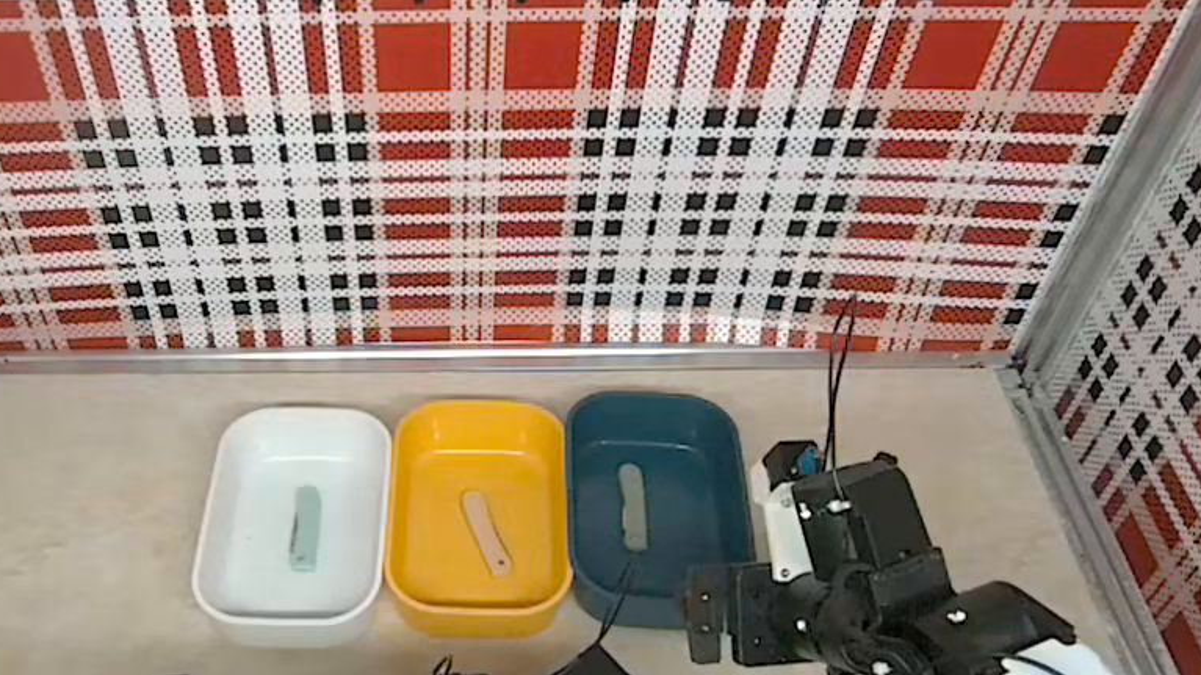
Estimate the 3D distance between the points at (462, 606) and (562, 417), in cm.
22.2
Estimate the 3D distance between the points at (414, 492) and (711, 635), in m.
0.41
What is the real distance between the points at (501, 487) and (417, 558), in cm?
11.6
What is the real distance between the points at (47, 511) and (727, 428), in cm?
66.3
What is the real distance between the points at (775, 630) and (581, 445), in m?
0.38
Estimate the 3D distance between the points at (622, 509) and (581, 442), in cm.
7.5
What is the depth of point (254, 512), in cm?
111.2
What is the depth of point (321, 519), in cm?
110.8
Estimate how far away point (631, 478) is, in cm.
112.1
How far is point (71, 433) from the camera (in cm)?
117.5
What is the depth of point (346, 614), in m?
0.96
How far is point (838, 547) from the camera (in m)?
0.66
